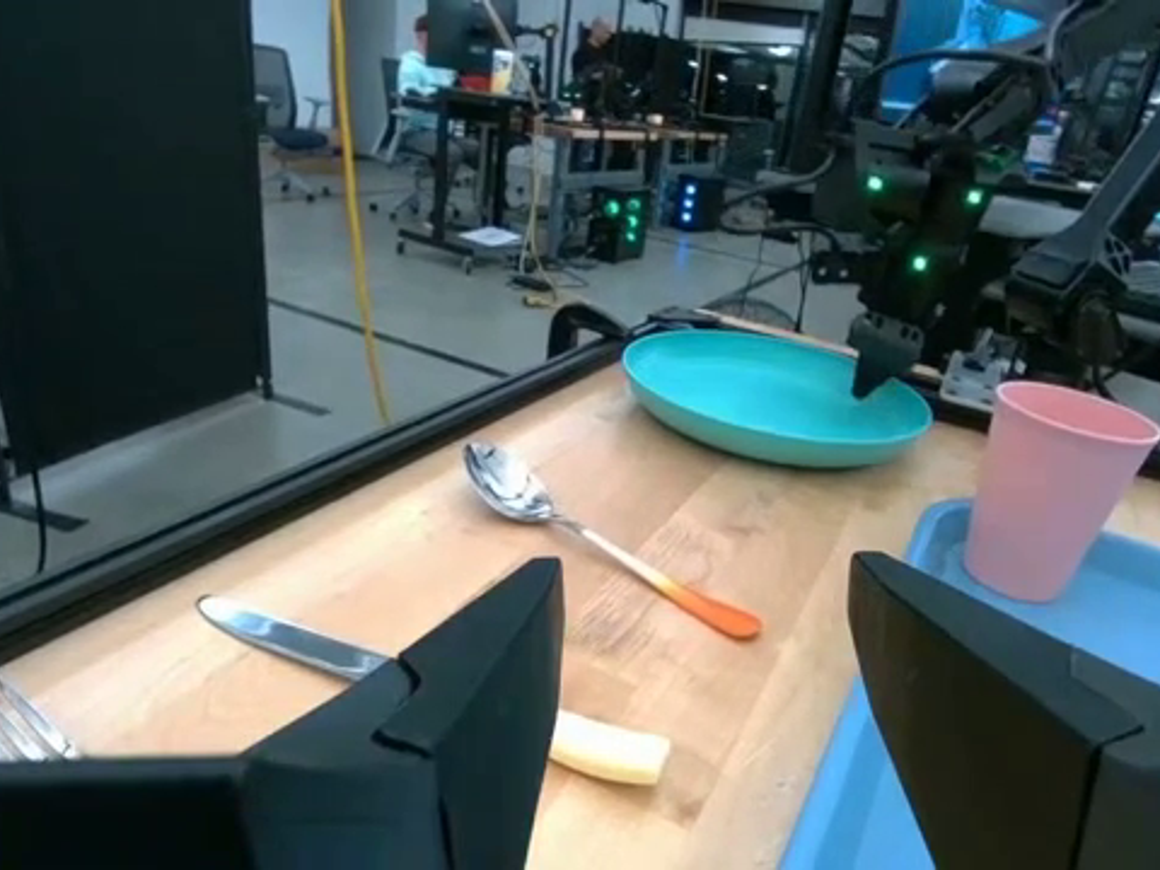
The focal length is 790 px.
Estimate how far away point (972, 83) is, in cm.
56.0
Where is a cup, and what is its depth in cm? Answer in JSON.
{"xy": [1069, 443], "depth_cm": 39.7}
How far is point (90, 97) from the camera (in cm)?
161.7
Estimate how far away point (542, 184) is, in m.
3.963
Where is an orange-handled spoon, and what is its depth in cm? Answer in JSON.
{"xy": [506, 482], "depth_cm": 45.1}
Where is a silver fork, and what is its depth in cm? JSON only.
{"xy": [1, 728], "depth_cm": 25.9}
